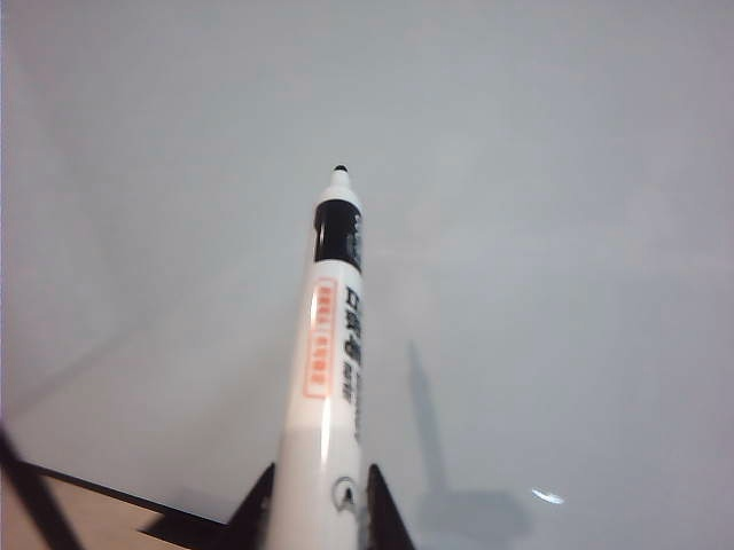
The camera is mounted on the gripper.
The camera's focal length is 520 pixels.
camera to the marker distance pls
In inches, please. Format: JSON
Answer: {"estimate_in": 4.2}
